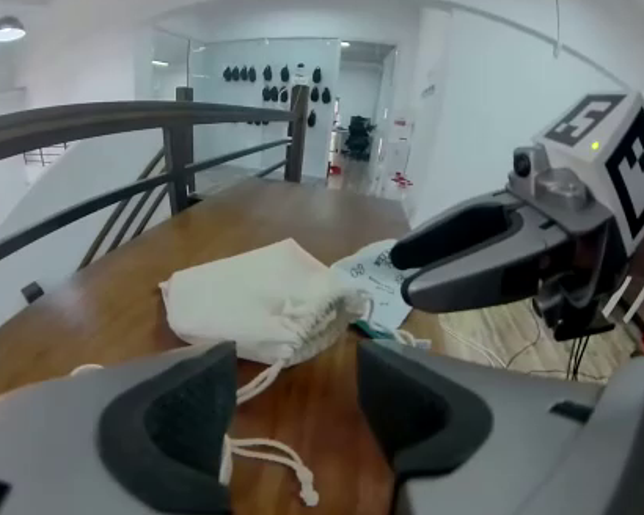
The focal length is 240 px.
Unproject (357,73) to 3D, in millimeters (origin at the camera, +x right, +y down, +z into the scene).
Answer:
(967, -4433, 4750)

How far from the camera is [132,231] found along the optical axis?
1918 millimetres

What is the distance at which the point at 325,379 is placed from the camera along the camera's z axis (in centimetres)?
25.8

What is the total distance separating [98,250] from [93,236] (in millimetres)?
133

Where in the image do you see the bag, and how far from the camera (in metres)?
[248,300], 0.288 metres

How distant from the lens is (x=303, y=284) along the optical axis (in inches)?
13.11

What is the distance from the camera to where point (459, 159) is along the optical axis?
6.202 feet

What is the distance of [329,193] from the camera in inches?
31.82

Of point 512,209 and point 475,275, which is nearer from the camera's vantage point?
point 475,275

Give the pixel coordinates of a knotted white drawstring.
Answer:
(270, 457)

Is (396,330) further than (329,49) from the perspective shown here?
No

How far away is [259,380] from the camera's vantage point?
22.8cm

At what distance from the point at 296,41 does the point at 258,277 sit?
14.239 ft

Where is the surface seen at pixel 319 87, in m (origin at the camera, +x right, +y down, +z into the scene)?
(0.016, -2.739, 3.253)

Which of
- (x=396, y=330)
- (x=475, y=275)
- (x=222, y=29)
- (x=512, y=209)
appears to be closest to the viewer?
(x=475, y=275)

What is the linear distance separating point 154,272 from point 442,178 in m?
2.29

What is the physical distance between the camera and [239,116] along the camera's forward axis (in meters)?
0.92

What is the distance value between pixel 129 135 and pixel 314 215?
88.97 inches

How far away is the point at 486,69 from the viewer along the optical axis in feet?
4.71
